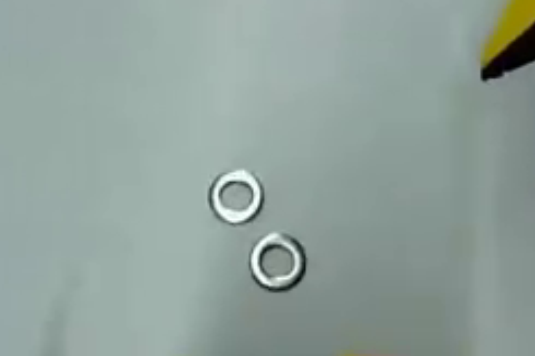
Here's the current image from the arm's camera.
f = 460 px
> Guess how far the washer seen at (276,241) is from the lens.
It's 16.1 cm away.
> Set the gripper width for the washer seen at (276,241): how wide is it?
About 1.8 cm, judging by the image.
